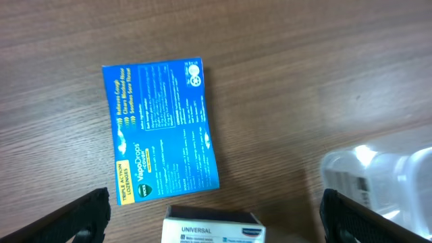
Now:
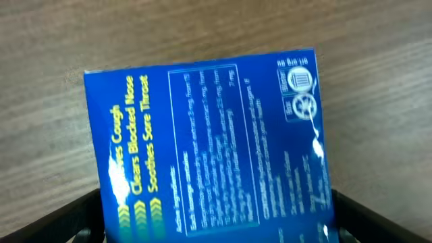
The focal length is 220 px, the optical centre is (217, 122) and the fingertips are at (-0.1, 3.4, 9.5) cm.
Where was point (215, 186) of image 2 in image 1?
[157, 111]
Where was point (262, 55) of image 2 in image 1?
[178, 60]
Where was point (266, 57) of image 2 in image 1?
[180, 61]
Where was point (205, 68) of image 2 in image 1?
[154, 65]
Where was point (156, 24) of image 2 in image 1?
[134, 44]
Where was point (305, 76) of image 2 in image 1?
[196, 69]
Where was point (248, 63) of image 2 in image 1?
[172, 63]
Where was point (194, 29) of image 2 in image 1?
[153, 47]
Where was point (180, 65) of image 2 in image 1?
[143, 64]
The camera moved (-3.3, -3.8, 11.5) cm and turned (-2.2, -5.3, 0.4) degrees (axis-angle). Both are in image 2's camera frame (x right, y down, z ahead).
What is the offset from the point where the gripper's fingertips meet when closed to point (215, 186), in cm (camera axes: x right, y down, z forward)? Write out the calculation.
In image 1: (157, 111)
Lens distortion: small
Corrected for the turn = (157, 111) rotated by (2.2, 5.3, -0.4) degrees = (178, 103)
Shift in y = 103 − 186 = -83 px
Pixels from centre = 103 − 122 = -19 px
Depth = (focal length × move down − pixels from centre × move ahead) ÷ shift = (220 × (-3.8) − (-19) × 11.5) ÷ (-83) = (-836 − (-218.5)) ÷ (-83) = -617.5 ÷ (-83) = 7.4 cm
Right of the camera = (x − centre x) × depth ÷ focal length = (215 − 217) × 7.4 ÷ 220 = -0.1 cm
Down from the camera = (y − centre y) × depth ÷ focal length = (186 − 122) × 7.4 ÷ 220 = 2.2 cm
Offset = (right, down, depth) − fingertips = (-0.1, 2.2, 7.4) − (-0.1, 3.4, 9.5) = (0.0, -1.2, -2.1) cm
Would the fingertips close on that exact spot? no
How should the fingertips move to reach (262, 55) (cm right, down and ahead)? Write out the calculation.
In image 1: (178, 60)
Lens distortion: small
Corrected for the turn = (178, 60) rotated by (2.2, 5.3, -0.4) degrees = (198, 52)
Shift in x = 198 − 262 = -64 px
Pixels from centre = 198 − 217 = -19 px
Depth = (focal length × move right − pixels from centre × move ahead) ÷ shift = (220 × (-3.3) − (-19) × 11.5) ÷ (-64) = (-726 − (-218.5)) ÷ (-64) = -507.5 ÷ (-64) = 7.9 cm
Right of the camera = (x − centre x) × depth ÷ focal length = (262 − 217) × 7.9 ÷ 220 = 1.6 cm
Down from the camera = (y − centre y) × depth ÷ focal length = (55 − 122) × 7.9 ÷ 220 = -2.4 cm
Offset = (right, down, depth) − fingertips = (1.6, -2.4, 7.9) − (-0.1, 3.4, 9.5) = (1.7, -5.8, -1.6) cm
Would the fingertips close on that exact spot? no
